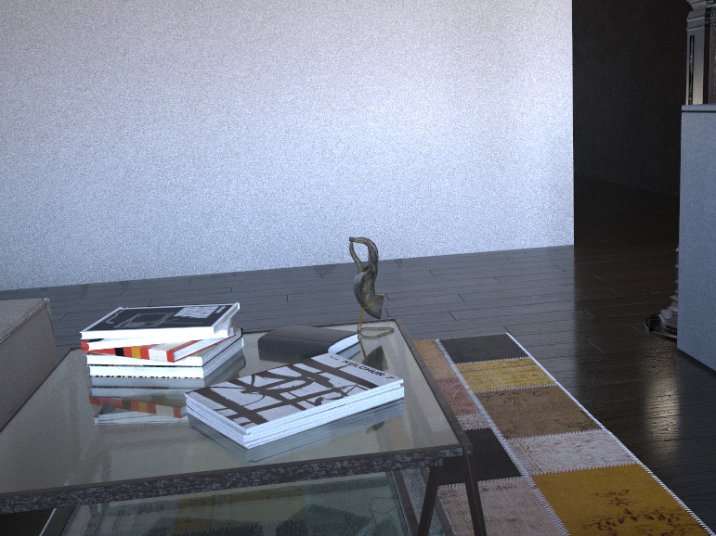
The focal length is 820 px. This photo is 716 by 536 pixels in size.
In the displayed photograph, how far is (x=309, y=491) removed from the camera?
61.0 inches

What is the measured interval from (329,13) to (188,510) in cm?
355

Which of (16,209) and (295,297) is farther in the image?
(16,209)

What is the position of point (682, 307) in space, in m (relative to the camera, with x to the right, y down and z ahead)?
(1.10, 0.13, 2.75)

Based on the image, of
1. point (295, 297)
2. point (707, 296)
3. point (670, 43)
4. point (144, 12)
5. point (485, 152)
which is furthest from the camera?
point (670, 43)

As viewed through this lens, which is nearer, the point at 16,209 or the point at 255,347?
the point at 255,347

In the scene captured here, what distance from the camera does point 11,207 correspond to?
15.1 ft

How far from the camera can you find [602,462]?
6.55 feet

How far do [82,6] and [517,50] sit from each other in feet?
7.79

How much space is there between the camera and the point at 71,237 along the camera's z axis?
15.3 ft

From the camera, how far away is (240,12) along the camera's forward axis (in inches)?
177

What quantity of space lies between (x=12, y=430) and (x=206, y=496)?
37cm

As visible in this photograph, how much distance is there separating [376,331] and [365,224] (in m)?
2.98

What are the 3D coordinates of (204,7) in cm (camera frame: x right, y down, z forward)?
(-82, -139, 448)

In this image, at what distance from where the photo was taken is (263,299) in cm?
402

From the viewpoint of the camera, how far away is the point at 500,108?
15.5ft

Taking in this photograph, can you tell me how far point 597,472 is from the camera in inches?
76.6

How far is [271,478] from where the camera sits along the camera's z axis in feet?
3.93

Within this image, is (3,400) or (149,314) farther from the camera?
(3,400)

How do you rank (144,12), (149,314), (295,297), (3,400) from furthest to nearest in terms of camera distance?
(144,12)
(295,297)
(3,400)
(149,314)

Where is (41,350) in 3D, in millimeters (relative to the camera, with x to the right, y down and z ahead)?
(-962, 251, 2542)

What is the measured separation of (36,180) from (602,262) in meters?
3.09

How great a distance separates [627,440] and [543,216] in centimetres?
287
